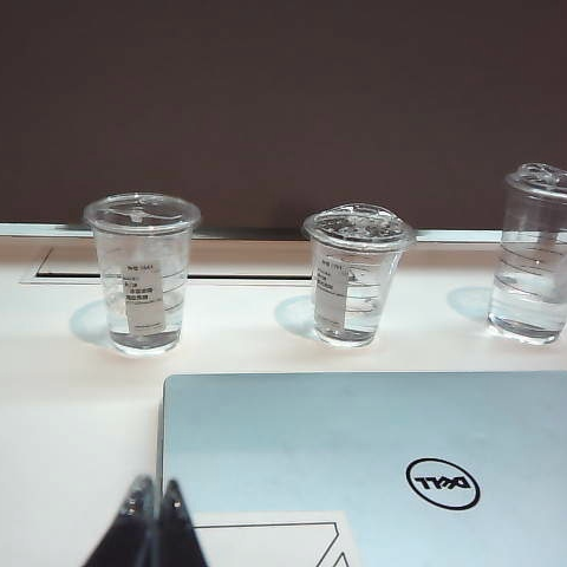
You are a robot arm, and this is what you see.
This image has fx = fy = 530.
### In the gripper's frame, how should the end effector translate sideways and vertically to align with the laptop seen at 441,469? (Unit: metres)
Right 0.147 m, then down 0.177 m.

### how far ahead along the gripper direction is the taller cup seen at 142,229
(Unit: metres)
~0.318 m.

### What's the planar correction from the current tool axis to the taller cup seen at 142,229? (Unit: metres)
Left 0.047 m, then down 0.084 m.

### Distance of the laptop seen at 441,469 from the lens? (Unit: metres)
~0.327 m.

